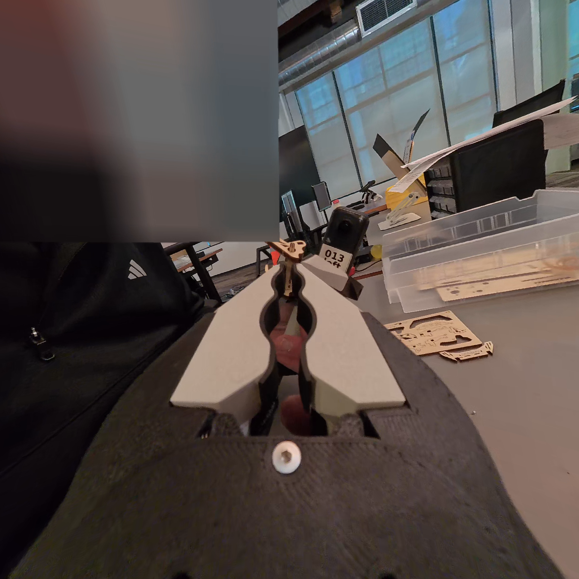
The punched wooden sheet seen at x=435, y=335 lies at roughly 0.332 m from the camera.
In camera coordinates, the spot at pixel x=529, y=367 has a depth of 0.245 m.
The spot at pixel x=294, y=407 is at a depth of 0.211 m.
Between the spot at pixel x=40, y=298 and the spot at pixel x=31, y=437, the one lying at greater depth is the spot at pixel x=40, y=298.
